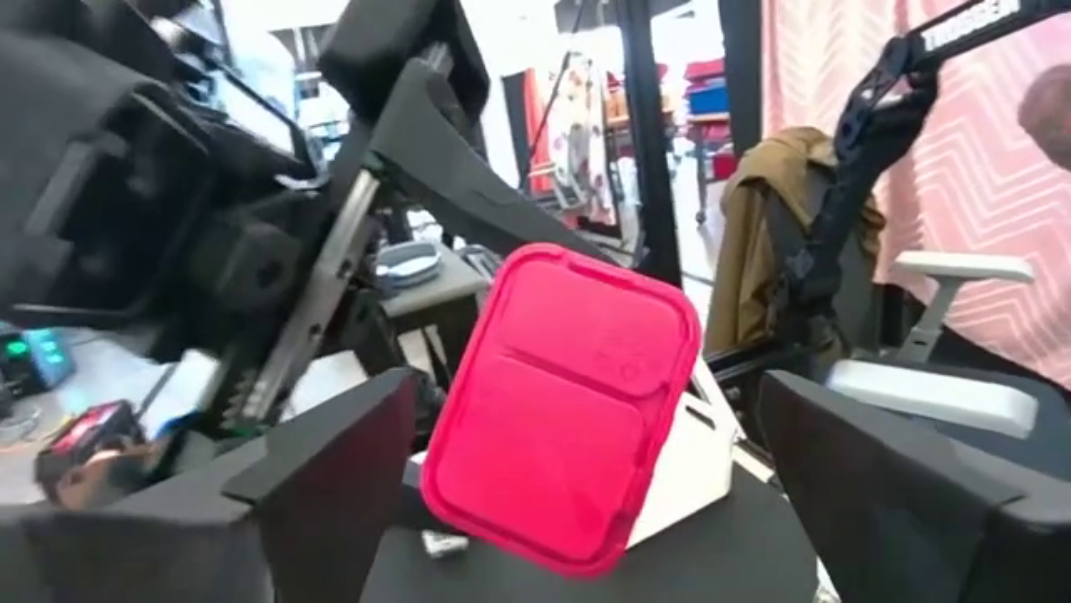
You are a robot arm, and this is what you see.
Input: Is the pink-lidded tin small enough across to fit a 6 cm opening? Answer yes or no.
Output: yes
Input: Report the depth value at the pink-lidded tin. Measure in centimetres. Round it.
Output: 12 cm
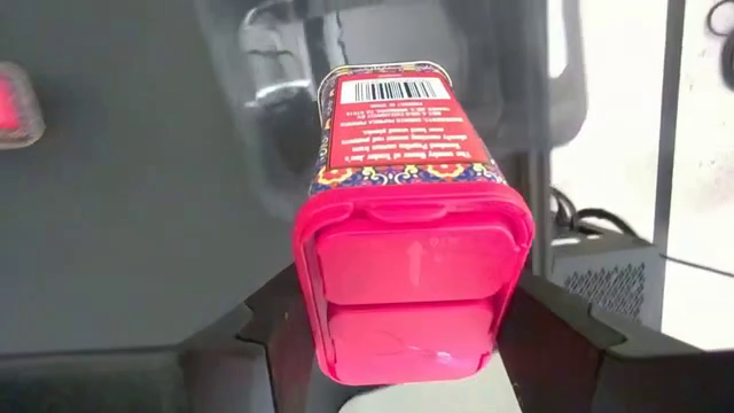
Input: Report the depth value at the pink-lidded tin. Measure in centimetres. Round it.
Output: 7 cm
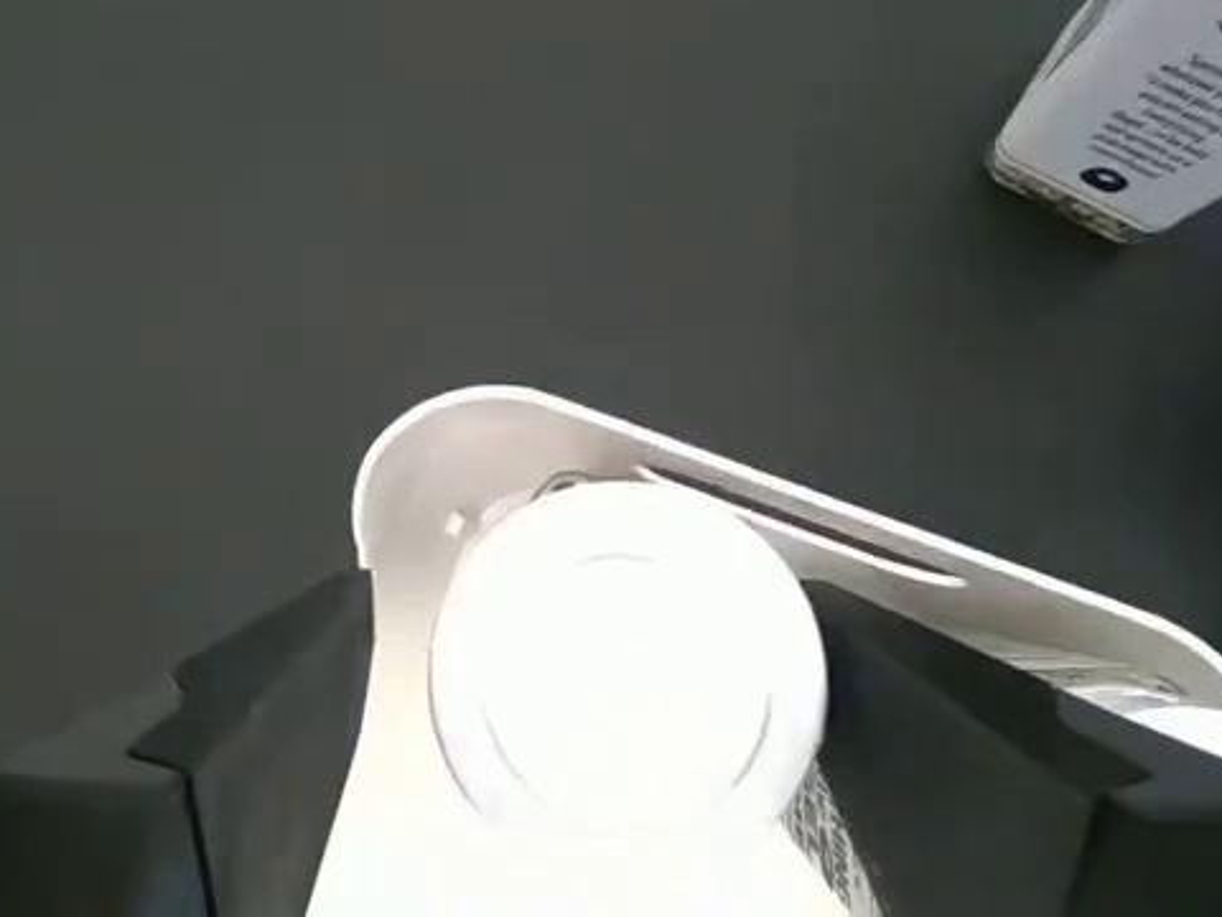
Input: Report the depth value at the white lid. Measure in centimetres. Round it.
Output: 9 cm
